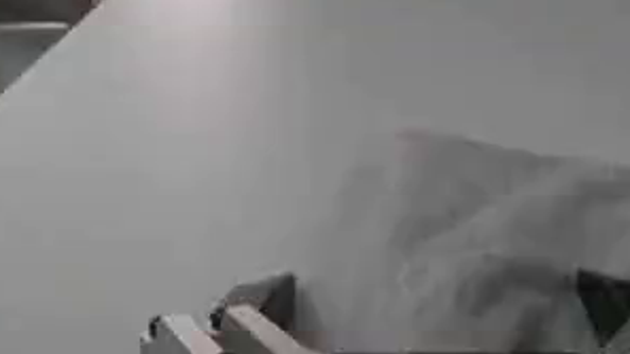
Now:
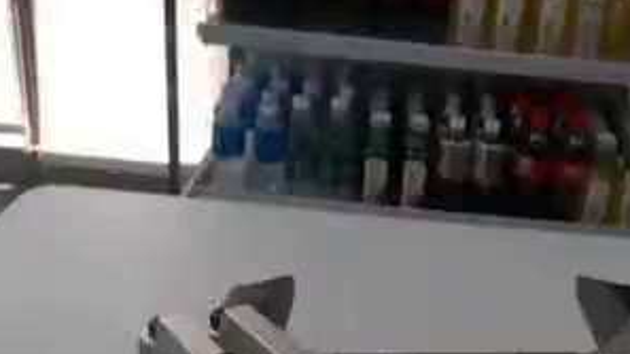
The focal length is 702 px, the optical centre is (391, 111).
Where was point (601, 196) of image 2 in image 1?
out of view
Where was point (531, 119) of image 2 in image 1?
out of view
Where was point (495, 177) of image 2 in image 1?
hidden
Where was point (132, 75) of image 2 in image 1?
out of view
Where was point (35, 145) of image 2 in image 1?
out of view
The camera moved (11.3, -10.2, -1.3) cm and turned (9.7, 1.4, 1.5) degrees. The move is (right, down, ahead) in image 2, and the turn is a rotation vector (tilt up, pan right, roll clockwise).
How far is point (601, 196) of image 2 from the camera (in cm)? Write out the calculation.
In image 1: out of view, so can't triangulate
Depth ≈ 134.2 cm
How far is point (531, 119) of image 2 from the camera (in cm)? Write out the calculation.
In image 1: out of view, so can't triangulate
Depth ≈ 132.3 cm
